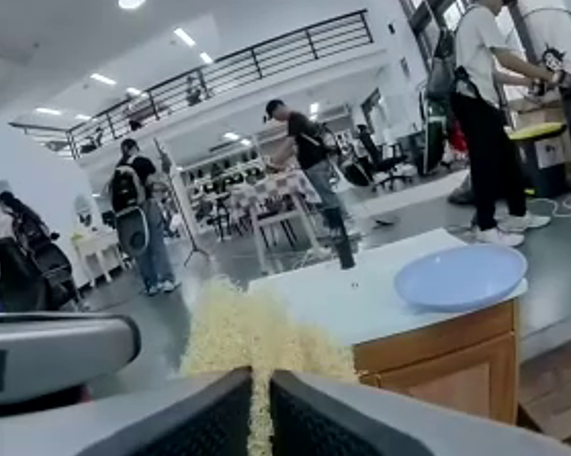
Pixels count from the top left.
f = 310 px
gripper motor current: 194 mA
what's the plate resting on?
The plate is resting on the white top of a wooden cabinet.
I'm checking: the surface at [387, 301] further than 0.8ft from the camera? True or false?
true
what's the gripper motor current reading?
The gripper motor current is 194 mA.
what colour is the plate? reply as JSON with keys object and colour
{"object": "plate", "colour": "blue"}
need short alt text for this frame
Gripper view of a pale yellow, rough-textured item near a small cabinet with a plate on it, with people standing around a large indoor room.
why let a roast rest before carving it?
Resting lets the juices redistribute so less runs out when you cut it.
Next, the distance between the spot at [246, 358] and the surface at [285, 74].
20.1ft
